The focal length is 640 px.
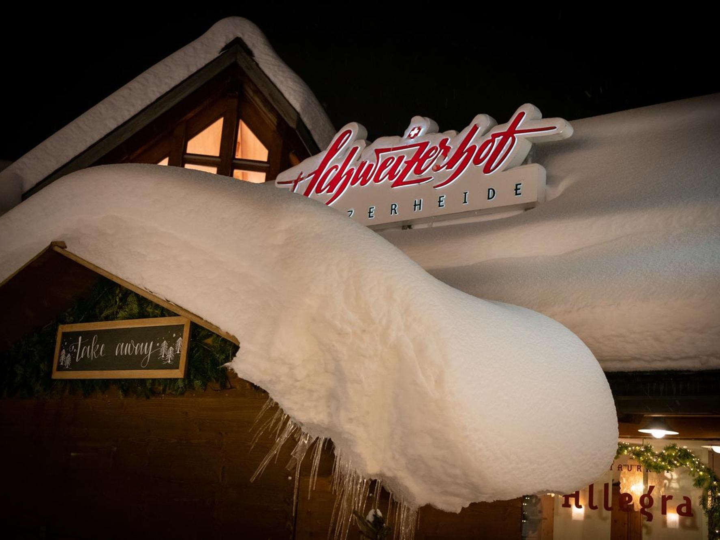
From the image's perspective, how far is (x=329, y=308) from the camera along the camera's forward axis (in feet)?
8.54

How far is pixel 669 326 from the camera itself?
3380 mm

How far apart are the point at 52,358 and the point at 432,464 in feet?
11.6

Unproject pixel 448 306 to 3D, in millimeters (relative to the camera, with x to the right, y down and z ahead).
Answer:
(356, 145, 2552)

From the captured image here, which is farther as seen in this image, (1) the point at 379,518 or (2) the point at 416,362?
(1) the point at 379,518

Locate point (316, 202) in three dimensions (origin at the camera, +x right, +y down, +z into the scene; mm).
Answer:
(-212, -329, 3124)

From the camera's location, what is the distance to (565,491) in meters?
2.71

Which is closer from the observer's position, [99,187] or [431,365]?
[431,365]

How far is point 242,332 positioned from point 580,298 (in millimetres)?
2015

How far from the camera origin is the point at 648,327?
3.44 meters

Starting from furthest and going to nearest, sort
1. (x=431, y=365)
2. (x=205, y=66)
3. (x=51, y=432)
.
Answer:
1. (x=205, y=66)
2. (x=51, y=432)
3. (x=431, y=365)

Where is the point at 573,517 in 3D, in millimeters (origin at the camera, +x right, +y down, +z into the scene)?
(3770, 4379, 11205)

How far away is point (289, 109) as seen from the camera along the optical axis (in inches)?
348

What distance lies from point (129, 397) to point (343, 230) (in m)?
2.35

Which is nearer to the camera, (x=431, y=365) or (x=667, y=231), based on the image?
(x=431, y=365)

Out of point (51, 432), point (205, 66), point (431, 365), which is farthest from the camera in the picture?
point (205, 66)

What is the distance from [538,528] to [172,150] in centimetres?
711

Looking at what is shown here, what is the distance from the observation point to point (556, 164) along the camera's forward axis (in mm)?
5695

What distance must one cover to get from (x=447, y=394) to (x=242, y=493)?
1881 mm

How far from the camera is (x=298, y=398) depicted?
8.94ft

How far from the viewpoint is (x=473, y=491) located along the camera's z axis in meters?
2.45

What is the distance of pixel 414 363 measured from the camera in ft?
7.80

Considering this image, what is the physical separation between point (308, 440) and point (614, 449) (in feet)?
4.71
